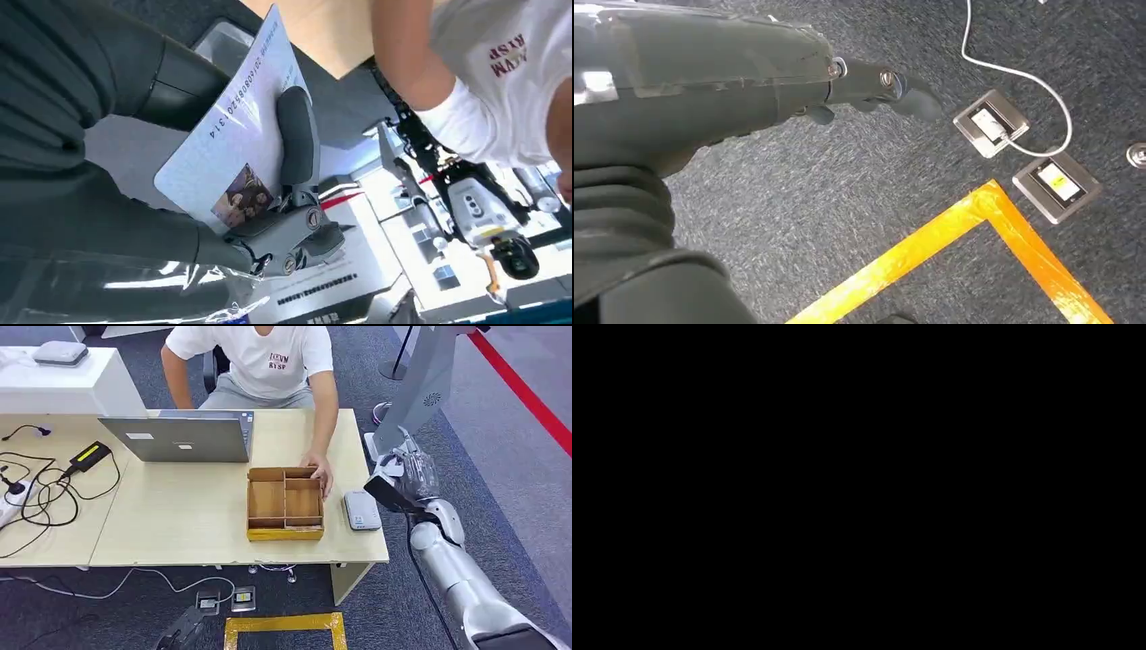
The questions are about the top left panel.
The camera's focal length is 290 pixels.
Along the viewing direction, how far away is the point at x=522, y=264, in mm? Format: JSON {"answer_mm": 1701}
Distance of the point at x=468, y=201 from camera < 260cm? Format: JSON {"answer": true}
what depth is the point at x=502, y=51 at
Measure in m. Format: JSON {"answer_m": 0.603}
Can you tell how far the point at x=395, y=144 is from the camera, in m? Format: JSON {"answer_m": 3.752}
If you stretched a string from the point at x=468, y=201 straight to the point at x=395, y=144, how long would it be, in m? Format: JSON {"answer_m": 2.114}
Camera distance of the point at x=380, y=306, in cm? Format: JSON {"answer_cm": 510.0}
